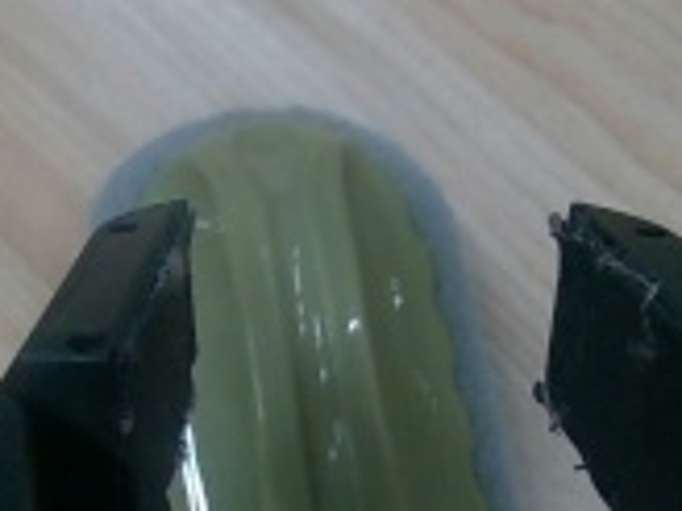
From the viewpoint of this photo, the surface at (130, 346) is 7.5 cm away.
Measured point to point, the surface at (189, 56) and the surface at (417, 72) are 5.8 cm apart.
The image puts the surface at (417, 72) at a depth of 23.1 cm.
The real-world distance between the surface at (347, 72) and the surface at (555, 105) is approximately 5.4 cm.
Measured from the camera, the surface at (347, 72) sits behind the surface at (409, 305) by 5.4 cm.
The surface at (409, 305) and the surface at (130, 346) are 10.4 cm apart.
The distance between the lens and the surface at (555, 105) is 23.3 cm.
The camera depth at the surface at (189, 56) is 22.5 cm.
